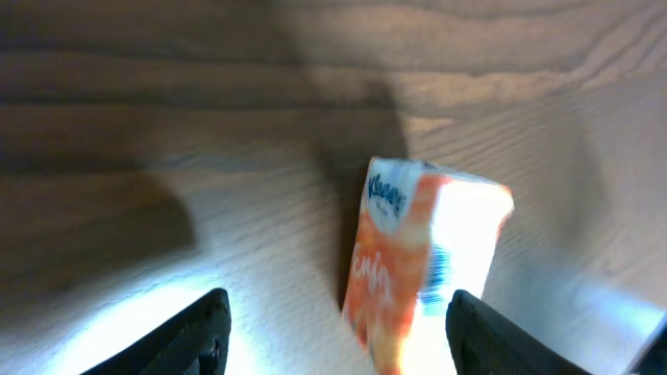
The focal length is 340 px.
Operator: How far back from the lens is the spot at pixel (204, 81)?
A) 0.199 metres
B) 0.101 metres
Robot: B
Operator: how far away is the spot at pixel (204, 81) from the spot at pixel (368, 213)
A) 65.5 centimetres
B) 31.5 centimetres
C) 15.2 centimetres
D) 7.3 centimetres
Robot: D
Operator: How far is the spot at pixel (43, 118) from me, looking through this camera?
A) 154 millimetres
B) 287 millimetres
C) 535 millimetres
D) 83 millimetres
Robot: D
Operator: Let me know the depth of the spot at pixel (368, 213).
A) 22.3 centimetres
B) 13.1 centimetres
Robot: B
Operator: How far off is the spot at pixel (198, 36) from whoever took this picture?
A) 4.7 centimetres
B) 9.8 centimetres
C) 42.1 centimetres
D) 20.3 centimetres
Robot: B
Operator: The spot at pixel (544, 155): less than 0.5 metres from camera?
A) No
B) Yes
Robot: B
